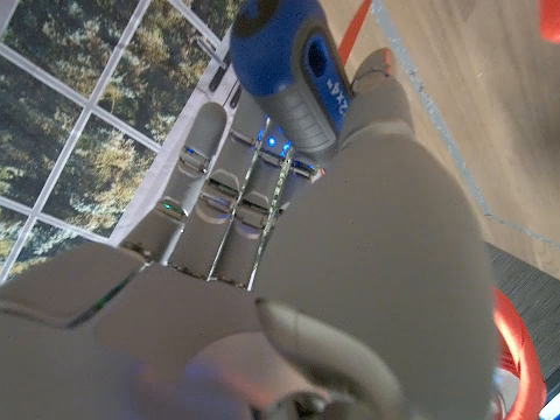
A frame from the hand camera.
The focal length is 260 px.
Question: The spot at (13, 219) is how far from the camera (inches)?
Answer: Close to 16.0 inches.

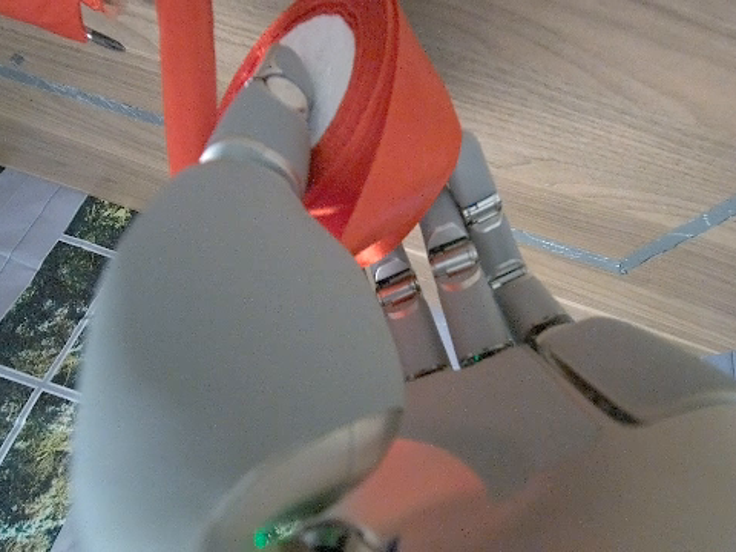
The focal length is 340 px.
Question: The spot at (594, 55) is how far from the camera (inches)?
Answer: Close to 7.3 inches.

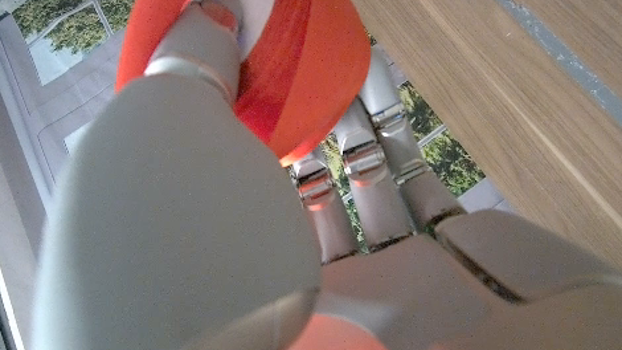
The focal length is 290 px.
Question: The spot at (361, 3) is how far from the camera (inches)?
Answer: Close to 23.9 inches.

